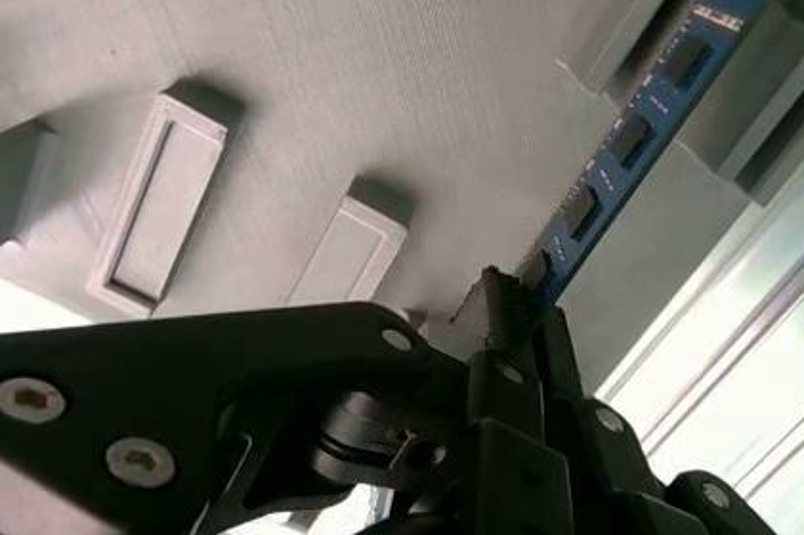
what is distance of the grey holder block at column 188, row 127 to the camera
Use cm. 17.3 centimeters
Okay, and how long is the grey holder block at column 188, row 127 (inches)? 2.4 inches
